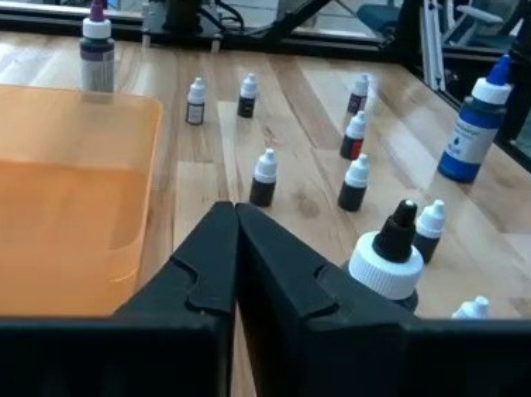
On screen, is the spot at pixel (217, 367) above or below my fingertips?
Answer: Below
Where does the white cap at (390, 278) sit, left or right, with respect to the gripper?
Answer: right
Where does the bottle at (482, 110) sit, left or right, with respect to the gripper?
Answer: right
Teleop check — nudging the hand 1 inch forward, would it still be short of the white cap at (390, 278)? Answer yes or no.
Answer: Yes
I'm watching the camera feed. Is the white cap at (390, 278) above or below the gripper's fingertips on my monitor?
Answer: Below
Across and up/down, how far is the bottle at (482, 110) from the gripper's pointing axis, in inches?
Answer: 9.5 right, then 2.0 down
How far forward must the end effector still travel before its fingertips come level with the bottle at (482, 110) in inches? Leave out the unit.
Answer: 11.6
